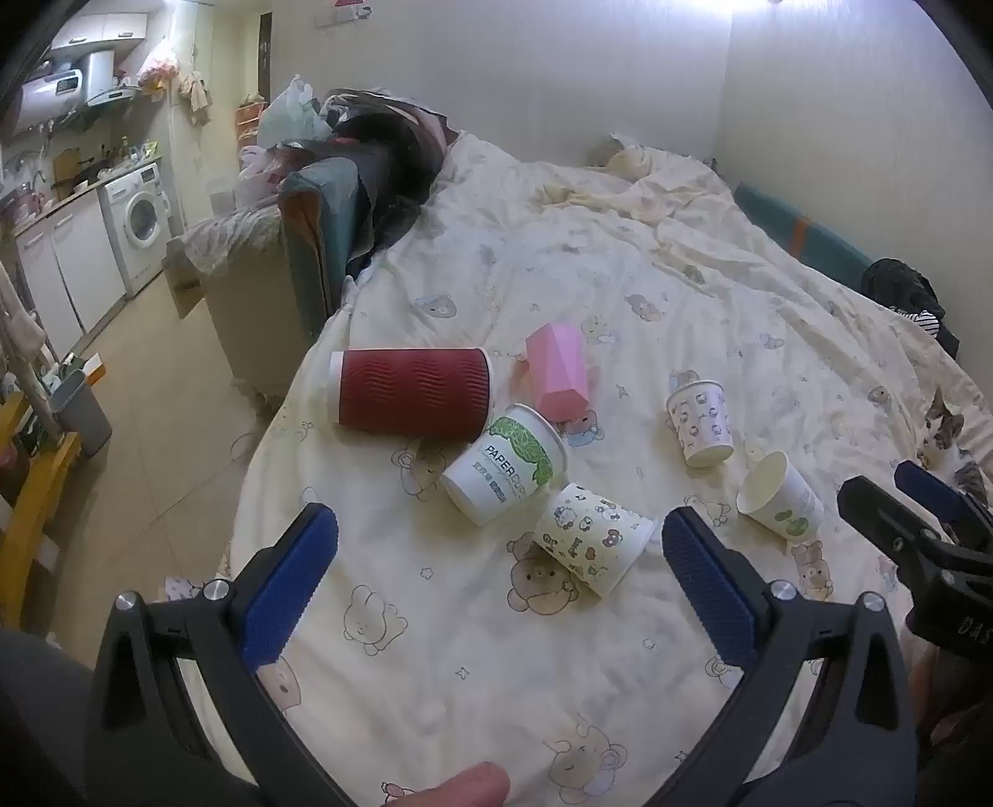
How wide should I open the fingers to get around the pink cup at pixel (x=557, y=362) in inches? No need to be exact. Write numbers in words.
Two inches.

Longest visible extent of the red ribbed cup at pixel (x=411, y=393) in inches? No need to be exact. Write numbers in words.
Five inches.

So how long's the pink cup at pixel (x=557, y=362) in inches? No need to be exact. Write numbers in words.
Four inches.

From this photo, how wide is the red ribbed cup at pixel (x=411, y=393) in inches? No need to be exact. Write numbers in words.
Three inches.

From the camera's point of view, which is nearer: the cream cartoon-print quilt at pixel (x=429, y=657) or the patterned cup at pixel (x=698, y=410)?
The cream cartoon-print quilt.

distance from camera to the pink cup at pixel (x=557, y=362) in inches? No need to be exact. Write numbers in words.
Fifteen inches.

